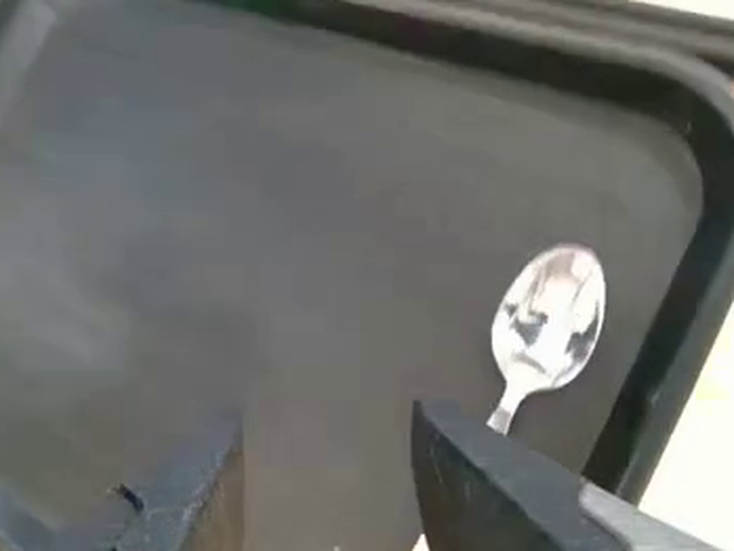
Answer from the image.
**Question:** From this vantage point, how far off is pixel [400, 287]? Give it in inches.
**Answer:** Roughly 13.4 inches.

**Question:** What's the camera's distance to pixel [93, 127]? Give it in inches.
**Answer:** Roughly 16.6 inches.

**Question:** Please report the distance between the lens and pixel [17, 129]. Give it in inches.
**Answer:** Roughly 17.2 inches.

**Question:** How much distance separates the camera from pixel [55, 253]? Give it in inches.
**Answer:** Roughly 15.7 inches.

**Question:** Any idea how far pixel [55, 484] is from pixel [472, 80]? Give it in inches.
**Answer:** Roughly 12.2 inches.

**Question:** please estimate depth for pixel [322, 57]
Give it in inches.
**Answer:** Roughly 15.5 inches.

